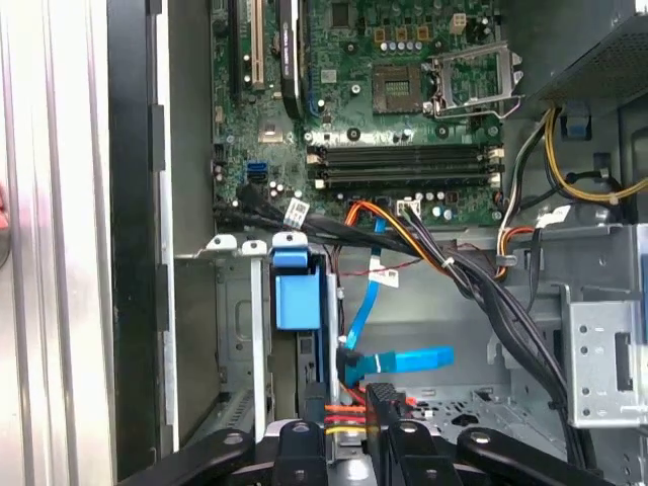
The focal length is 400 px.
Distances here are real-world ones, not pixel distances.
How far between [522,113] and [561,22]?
86 mm

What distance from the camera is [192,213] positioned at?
0.926 feet

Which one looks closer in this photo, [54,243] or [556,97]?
[556,97]

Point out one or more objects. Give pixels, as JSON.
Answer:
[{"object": "flat cable", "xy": [400, 361]}]

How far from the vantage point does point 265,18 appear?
1.125ft

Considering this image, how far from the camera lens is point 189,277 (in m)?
0.288

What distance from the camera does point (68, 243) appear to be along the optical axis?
366 mm

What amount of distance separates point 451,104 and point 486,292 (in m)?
0.164

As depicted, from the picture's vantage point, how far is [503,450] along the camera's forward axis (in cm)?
10.1

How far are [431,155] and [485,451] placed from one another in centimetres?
26.9

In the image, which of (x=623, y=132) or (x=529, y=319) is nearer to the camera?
(x=529, y=319)

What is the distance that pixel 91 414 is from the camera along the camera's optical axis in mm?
363

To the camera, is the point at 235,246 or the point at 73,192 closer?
the point at 235,246

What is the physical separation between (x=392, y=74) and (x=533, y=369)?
25.3 cm

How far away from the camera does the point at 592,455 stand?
20.7cm

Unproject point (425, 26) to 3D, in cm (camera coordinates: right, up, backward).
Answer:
(8.9, 18.9, -34.1)

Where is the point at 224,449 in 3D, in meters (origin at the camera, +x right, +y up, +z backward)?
(-0.024, -0.049, -0.097)

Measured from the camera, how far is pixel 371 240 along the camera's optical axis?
0.938ft
